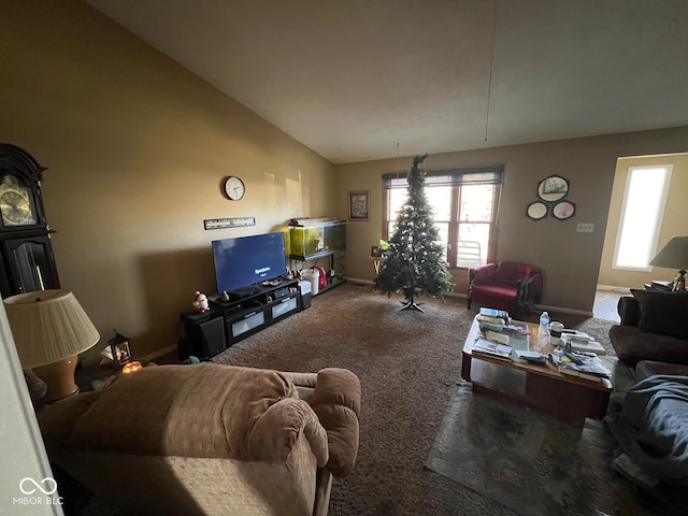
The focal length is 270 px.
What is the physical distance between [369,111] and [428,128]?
2.85 ft

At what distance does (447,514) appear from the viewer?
4.29ft

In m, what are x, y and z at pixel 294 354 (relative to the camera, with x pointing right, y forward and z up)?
(-0.51, 2.73, -0.99)

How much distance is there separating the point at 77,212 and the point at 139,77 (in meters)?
1.32

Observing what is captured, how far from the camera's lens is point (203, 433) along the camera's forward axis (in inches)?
26.0

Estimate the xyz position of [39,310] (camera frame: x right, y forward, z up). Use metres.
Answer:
(-1.23, 1.07, -0.21)

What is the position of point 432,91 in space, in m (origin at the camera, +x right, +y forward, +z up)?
(0.92, 2.76, 1.73)

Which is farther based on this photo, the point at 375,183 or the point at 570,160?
the point at 375,183

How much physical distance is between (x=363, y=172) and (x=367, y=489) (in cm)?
450

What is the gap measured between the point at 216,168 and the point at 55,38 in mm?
1428

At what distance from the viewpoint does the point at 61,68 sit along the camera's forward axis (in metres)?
1.99

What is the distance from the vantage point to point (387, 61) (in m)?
2.40

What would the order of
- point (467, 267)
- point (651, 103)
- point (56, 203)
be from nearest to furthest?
point (56, 203)
point (651, 103)
point (467, 267)

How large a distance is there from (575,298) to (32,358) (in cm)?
510

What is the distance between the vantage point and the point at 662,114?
276cm

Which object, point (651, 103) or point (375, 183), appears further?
point (375, 183)

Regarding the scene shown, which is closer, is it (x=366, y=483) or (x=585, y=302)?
(x=366, y=483)

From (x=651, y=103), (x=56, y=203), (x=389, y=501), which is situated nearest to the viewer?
(x=389, y=501)

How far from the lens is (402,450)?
164cm

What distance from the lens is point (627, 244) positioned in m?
4.33

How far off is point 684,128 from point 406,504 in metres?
4.65

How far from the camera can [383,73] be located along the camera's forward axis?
101 inches

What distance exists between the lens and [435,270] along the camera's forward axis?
3.71 m
